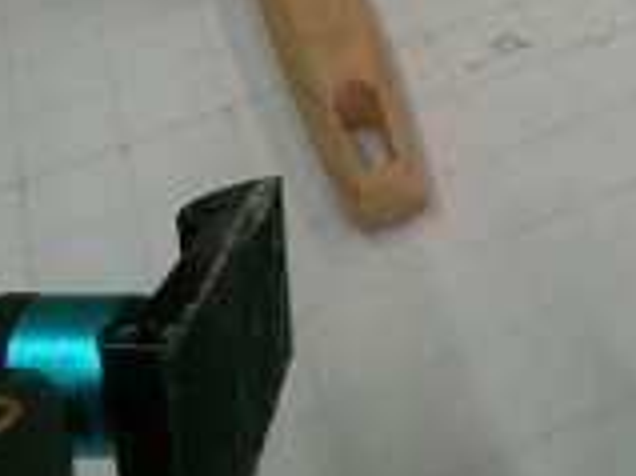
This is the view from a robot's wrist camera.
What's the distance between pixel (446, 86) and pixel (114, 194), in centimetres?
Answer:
~7.5 cm.
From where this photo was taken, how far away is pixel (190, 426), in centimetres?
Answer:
~7.4 cm.
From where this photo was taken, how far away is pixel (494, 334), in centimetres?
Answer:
~15.2 cm.
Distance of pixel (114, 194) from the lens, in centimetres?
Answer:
~19.2 cm.
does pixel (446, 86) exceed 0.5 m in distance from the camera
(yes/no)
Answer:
No.
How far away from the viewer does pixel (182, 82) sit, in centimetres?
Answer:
~20.8 cm.
